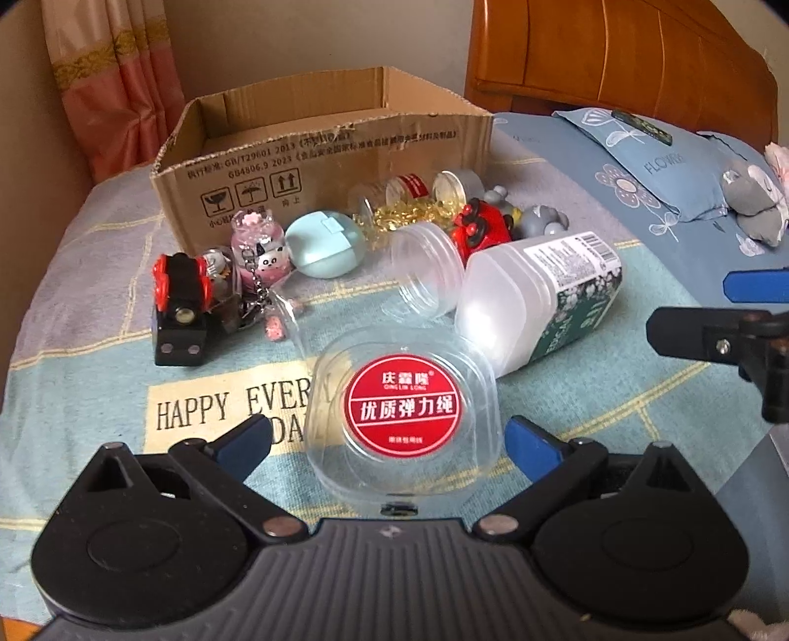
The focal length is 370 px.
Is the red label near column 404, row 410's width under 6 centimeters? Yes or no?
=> Yes
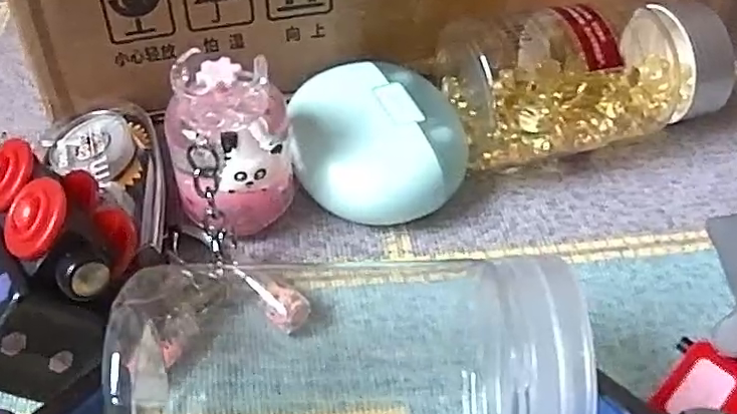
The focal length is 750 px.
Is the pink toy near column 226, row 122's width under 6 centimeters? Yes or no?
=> Yes
